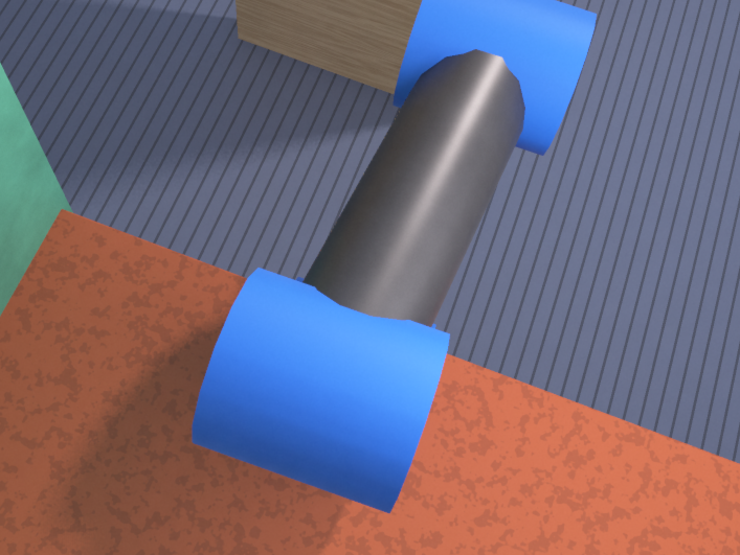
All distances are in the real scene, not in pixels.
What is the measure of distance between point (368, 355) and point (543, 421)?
0.409m

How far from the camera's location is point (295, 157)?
165.0 centimetres

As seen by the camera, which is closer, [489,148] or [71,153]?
[489,148]

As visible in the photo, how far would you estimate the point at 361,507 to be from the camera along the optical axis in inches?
31.35

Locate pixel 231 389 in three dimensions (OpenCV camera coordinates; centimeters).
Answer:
(-7.1, 5.8, 47.0)

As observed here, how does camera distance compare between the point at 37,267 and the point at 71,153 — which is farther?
the point at 71,153

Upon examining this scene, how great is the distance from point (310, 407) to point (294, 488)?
1.154 ft

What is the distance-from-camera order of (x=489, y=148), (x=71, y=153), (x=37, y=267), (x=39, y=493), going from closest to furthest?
1. (x=489, y=148)
2. (x=39, y=493)
3. (x=37, y=267)
4. (x=71, y=153)

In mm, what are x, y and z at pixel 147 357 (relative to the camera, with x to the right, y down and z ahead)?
(-203, 73, 829)

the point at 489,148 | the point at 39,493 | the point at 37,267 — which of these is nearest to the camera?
the point at 489,148

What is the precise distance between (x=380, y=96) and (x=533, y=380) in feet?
1.983

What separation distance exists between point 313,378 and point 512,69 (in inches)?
10.46

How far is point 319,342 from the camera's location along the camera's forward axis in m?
0.475

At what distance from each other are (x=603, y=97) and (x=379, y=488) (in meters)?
1.433

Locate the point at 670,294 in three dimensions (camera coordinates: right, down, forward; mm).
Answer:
(533, 30, 1615)

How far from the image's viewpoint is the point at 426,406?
1.535ft

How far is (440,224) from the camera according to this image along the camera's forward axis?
1.777 ft

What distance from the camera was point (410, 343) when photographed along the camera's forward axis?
0.488 m

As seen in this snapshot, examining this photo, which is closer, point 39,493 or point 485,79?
point 485,79

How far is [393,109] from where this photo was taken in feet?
5.600

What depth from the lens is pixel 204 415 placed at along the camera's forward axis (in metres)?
0.478

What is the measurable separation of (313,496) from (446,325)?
0.788m

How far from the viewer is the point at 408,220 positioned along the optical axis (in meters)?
0.534
